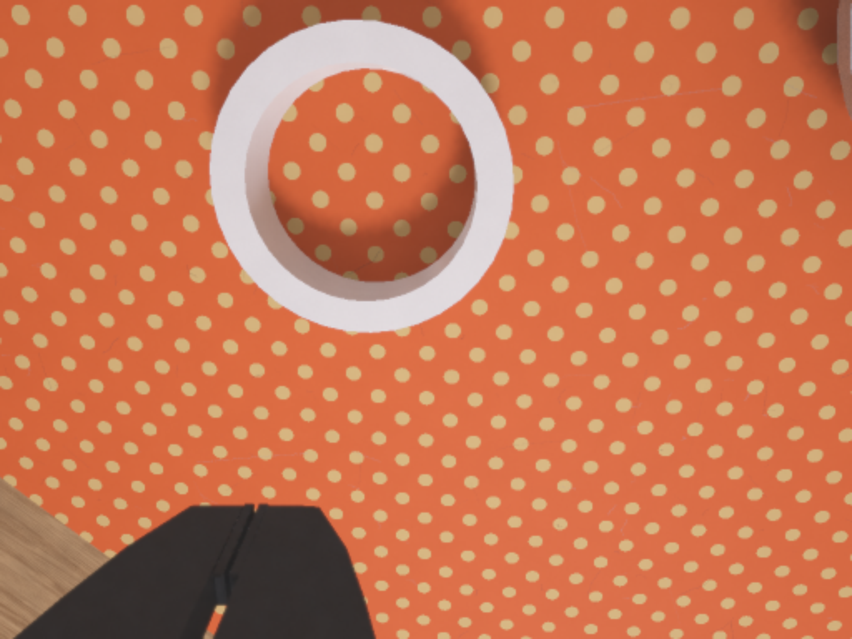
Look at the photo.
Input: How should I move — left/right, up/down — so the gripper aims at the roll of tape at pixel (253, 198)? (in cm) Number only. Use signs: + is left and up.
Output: (+3.0, +3.6)
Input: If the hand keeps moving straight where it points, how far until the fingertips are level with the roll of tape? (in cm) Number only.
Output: 12.0
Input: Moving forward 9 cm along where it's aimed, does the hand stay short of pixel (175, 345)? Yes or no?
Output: yes
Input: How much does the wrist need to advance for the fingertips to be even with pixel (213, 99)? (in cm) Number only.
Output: 13.8
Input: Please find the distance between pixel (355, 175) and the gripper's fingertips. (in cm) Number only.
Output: 14.2
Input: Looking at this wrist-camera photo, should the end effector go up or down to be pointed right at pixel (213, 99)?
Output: up
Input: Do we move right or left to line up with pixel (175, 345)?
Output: left
